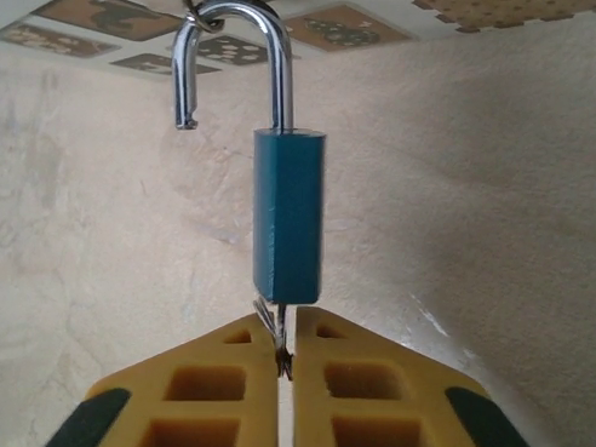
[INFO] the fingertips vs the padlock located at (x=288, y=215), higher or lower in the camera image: Lower
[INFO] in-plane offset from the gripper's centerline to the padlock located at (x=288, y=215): Left 0.000 metres, up 0.034 metres
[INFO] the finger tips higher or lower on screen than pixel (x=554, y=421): Higher
